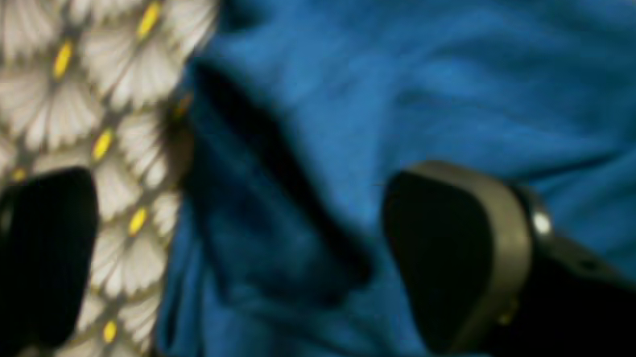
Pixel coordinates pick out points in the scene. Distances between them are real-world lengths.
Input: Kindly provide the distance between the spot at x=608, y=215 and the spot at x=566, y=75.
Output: About 6.4 cm.
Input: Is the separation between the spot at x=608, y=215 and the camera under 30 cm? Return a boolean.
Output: True
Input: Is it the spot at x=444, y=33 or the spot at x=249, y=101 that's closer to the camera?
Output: The spot at x=249, y=101.
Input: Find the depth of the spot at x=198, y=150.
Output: About 14.1 cm.
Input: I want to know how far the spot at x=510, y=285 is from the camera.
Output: About 7.3 cm.
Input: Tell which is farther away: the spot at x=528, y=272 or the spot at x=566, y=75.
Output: The spot at x=566, y=75.
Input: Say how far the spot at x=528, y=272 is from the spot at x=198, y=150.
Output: About 10.1 cm.
